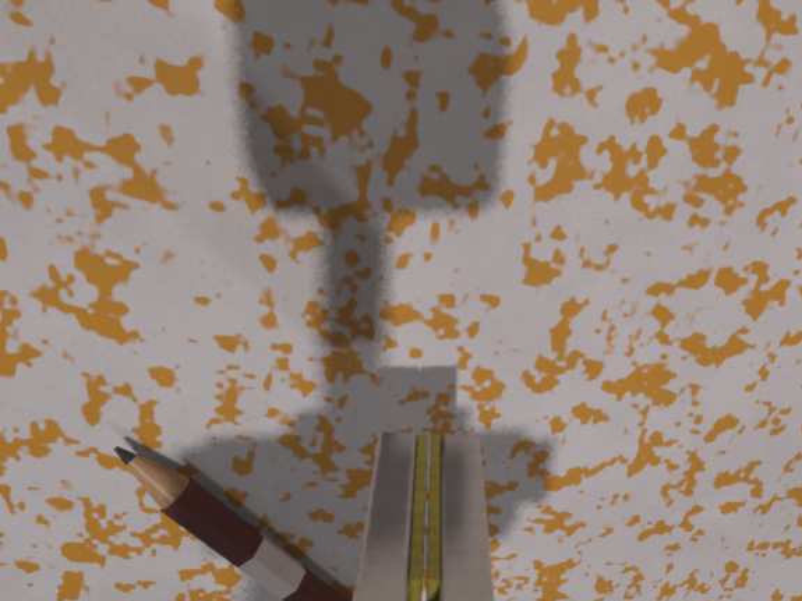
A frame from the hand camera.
required lateral move for the pencil: left
approach-axis distance from the jaw tips to the pencil: 1.7 centimeters
approach-axis distance from the jaw tips to the surface at column 455, row 180: 3.7 centimeters
up-down alignment to the surface at column 709, row 170, tool frame: up by 4.9 centimeters
measured fingertip distance to the surface at column 760, row 112: 10.4 centimeters
